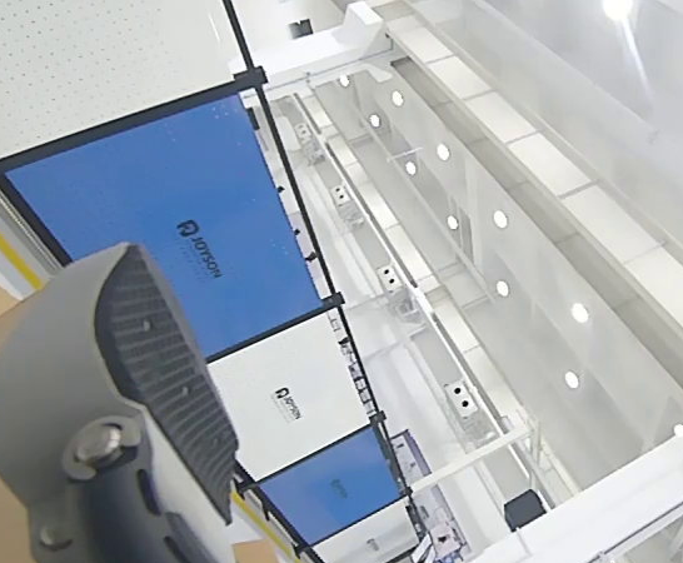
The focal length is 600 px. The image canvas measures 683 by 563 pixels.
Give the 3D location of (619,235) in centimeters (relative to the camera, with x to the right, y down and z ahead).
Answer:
(382.4, -62.6, 775.4)

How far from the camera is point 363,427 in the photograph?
4670 mm

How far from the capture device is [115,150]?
8.585 feet

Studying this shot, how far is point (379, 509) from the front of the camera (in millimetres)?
5774

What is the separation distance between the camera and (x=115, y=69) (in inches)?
94.12

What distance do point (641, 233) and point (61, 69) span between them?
7472 mm

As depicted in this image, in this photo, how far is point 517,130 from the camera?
9.170 metres

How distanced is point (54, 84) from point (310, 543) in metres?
4.697

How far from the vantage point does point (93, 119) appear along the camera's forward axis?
2.499 metres

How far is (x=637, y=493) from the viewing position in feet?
21.456

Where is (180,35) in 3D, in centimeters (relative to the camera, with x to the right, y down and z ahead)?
(-60.9, -93.7, 237.3)

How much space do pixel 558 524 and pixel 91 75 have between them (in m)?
6.605

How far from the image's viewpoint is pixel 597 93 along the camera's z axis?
25.331 ft

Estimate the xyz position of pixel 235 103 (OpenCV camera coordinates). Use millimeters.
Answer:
(-443, -756, 2620)

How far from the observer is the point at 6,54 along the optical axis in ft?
7.419
